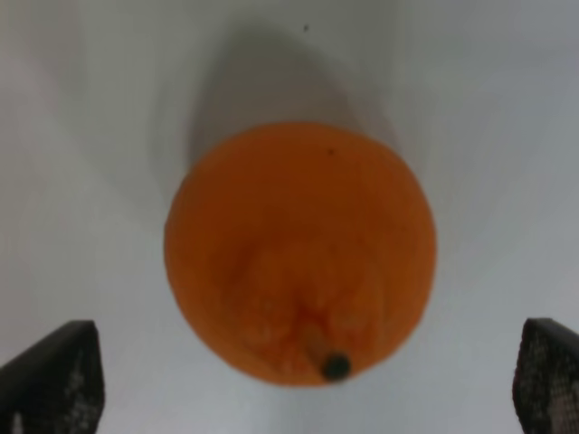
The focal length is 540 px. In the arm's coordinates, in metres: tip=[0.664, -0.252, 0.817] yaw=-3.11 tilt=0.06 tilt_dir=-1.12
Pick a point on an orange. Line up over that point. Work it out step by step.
Orange: pixel (298, 244)
Spot straight below the gripper: (308, 336)
Gap right in the image ≈ -0.002 m
Gap up in the image ≈ 0.017 m
Image right, in the arm's axes = (cos(yaw), sin(yaw)) = (cos(-3.11), sin(-3.11)) = (-1.000, -0.032)
Image up, in the arm's axes = (-sin(yaw), cos(yaw)) = (0.032, -1.000)
Move = gap right * image right + gap up * image up = -0.002 * (-1.000, -0.032) + 0.017 * (0.032, -1.000) = (0.003, -0.017) m
Target = tip + move = (0.664, -0.252) + (0.003, -0.017) = (0.667, -0.269) m
Length of the move = sqrt(0.003^2 + (-0.017)^2) = 0.017 m
Lined up to begin with (within 0.02 m)? 0.017 < 0.02, so yes
